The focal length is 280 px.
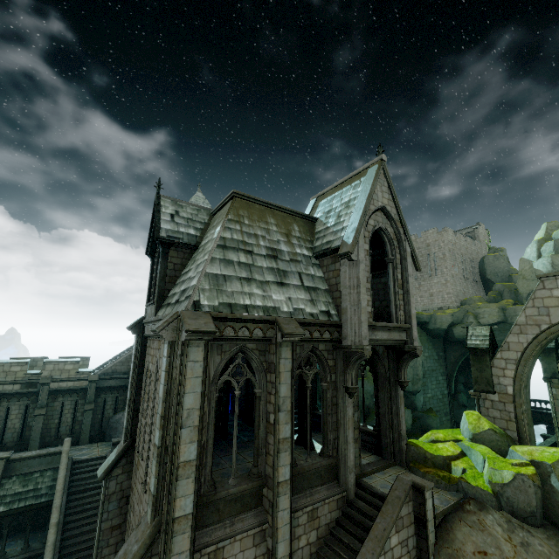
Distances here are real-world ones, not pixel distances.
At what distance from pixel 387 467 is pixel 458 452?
3227 mm

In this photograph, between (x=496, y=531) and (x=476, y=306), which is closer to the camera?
(x=496, y=531)

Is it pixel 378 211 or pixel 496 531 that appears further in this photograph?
pixel 378 211

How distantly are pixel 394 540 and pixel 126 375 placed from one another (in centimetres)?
2174

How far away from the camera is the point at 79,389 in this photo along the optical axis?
21.5 meters

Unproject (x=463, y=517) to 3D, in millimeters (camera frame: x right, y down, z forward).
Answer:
(6424, 8316, 9766)

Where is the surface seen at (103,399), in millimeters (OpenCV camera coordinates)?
(-14060, 9594, 22328)

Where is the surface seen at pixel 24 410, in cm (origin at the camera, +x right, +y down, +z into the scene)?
(-1800, 926, 1969)

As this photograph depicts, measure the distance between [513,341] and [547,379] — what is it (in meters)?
12.2

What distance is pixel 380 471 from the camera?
40.9 ft

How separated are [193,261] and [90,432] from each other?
746 inches

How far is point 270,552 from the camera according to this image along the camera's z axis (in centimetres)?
876

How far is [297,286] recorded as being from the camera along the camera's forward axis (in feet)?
39.7

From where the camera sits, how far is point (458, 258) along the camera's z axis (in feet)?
140

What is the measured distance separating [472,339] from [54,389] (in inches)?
1110

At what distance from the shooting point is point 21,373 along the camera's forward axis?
19750mm

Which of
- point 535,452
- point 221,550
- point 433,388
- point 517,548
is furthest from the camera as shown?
point 433,388

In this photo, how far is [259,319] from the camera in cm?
981

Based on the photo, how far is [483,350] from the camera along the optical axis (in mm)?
14953

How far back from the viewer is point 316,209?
17.2 m

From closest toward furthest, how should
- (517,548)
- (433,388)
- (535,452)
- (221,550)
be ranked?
1. (221,550)
2. (517,548)
3. (535,452)
4. (433,388)

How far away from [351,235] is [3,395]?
25213 millimetres

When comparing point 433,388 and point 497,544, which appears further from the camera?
point 433,388
